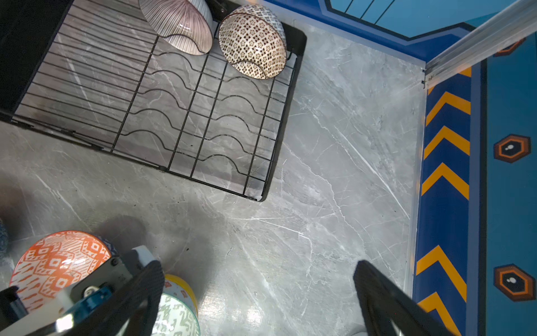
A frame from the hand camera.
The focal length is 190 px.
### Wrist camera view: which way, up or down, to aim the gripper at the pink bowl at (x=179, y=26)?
Up.

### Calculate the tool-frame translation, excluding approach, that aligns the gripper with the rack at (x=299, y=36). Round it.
7 centimetres to the right, 12 centimetres up.

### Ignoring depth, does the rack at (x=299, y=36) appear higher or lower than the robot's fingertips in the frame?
Higher.

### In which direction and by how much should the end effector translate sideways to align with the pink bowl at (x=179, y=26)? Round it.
14 centimetres to the left.

